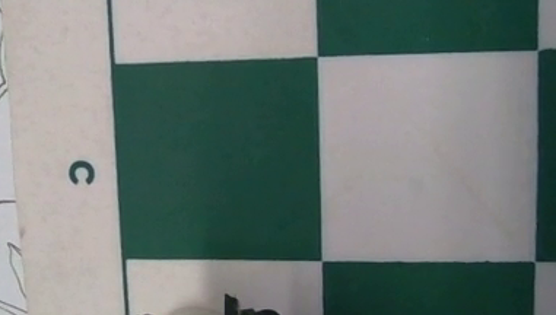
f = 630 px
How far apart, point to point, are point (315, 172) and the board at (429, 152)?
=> 0.020 m
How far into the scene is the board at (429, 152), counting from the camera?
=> 0.115 m
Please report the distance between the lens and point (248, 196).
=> 0.116 m
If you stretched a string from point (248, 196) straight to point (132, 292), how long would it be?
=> 0.029 m
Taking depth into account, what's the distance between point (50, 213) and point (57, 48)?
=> 0.031 m
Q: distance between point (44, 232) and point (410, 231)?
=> 0.068 m
